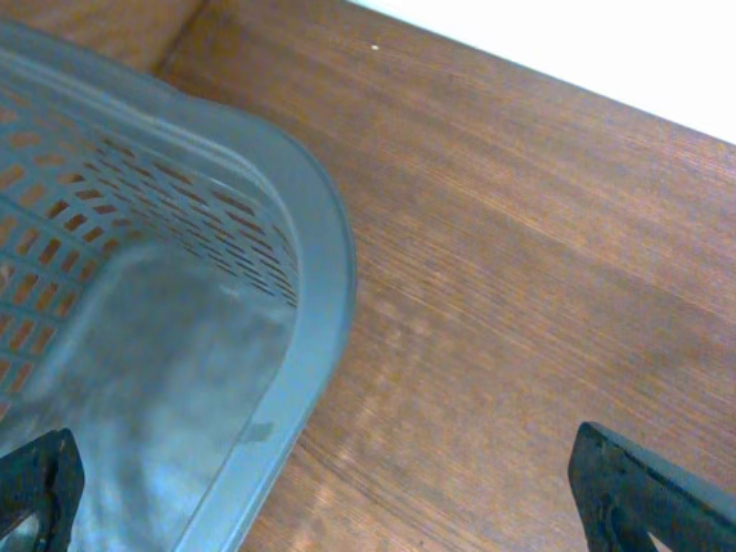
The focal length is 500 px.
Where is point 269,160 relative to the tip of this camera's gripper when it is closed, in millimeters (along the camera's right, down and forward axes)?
(-27, -75, 78)

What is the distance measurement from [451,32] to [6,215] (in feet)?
1.450

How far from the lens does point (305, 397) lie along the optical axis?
0.151 metres

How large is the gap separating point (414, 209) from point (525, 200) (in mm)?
99

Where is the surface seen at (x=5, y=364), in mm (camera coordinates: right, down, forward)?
(-315, 76, 406)

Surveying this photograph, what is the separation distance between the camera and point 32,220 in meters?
0.360

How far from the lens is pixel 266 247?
28.6cm

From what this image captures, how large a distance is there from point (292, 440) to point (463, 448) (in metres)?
0.293

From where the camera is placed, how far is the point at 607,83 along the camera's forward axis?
47.8 cm

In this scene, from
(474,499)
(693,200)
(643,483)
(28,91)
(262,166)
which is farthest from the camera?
(693,200)

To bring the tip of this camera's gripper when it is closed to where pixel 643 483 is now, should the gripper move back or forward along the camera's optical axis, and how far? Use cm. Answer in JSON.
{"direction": "back", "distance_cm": 1.7}

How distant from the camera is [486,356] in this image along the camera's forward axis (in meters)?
0.429

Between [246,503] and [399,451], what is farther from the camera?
[399,451]

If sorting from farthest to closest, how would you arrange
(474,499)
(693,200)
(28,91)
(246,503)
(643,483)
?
(693,200) → (474,499) → (28,91) → (246,503) → (643,483)

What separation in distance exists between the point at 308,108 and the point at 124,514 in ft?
1.370

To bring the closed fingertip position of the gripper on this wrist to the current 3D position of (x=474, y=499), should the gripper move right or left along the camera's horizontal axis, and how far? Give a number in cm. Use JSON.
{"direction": "right", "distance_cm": 9.2}

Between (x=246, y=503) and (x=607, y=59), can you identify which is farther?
(x=607, y=59)

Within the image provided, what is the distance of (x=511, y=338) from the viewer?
43.1 centimetres

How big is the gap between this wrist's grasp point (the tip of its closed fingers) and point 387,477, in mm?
342

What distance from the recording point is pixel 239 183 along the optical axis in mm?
199

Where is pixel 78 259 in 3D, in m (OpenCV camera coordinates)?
(-0.264, -0.015, 0.434)

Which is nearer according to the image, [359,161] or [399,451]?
[399,451]

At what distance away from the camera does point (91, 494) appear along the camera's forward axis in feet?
1.355

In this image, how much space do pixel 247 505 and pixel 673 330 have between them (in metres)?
0.397

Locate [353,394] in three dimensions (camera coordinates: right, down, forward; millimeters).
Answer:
(-14, 102, 430)

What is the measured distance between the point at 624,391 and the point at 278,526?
0.302m

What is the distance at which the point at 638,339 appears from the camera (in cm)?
42.2
